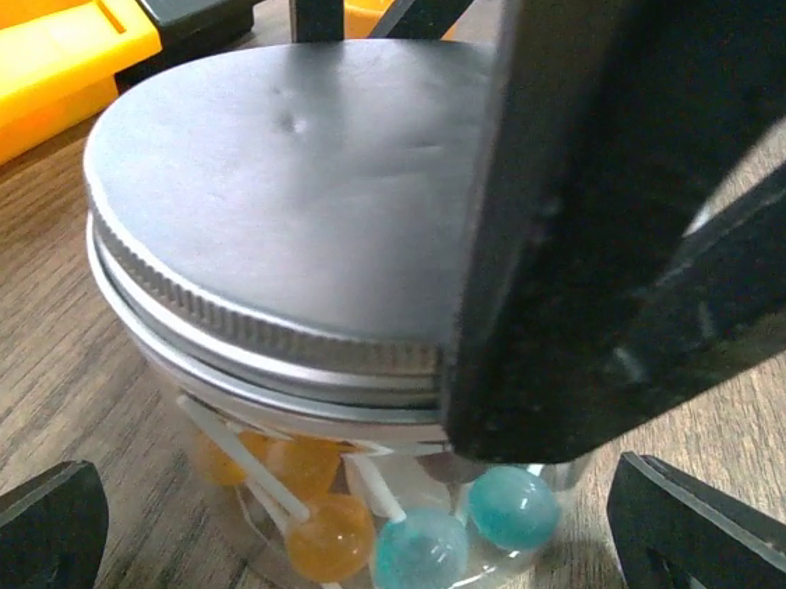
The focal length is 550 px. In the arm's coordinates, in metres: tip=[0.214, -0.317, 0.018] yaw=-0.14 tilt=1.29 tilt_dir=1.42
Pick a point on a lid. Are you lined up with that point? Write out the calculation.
Lid: pixel (277, 190)
Going straight down, the gripper lands at: (359, 488)
Gap right in the picture ≈ -0.010 m
Gap up in the picture ≈ 0.007 m
Picture right, in the arm's axes = (cos(yaw), sin(yaw)) = (cos(-0.14), sin(-0.14)) = (0.990, -0.140)
Picture up, in the arm's axes = (-sin(yaw), cos(yaw)) = (0.140, 0.990)
Move = gap right × picture right + gap up × picture up = -0.010 × (0.990, -0.140) + 0.007 × (0.140, 0.990) = (-0.009, 0.008) m
New position = tip + move = (0.214, -0.317) + (-0.009, 0.008) = (0.205, -0.309) m
Length of the move = √((-0.009)² + 0.008²) = 0.012 m
Lined up (within 0.02 m)? 0.012 < 0.02, so yes
